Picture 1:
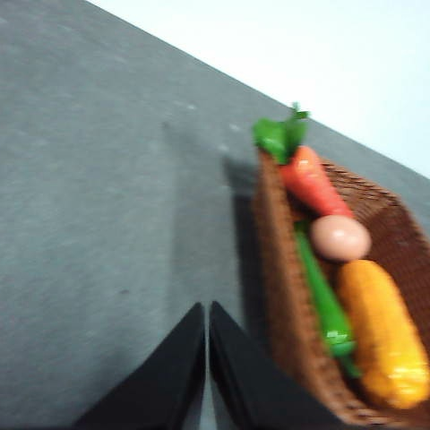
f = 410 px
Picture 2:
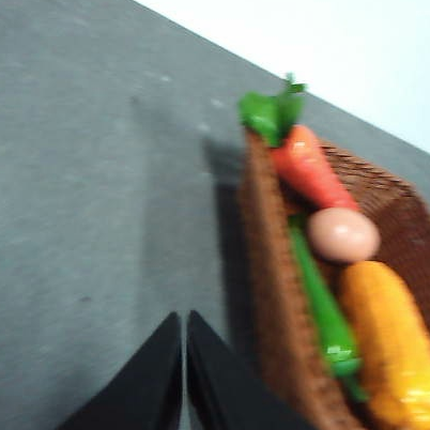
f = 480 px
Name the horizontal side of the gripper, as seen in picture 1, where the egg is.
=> right
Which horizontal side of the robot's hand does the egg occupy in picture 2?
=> right
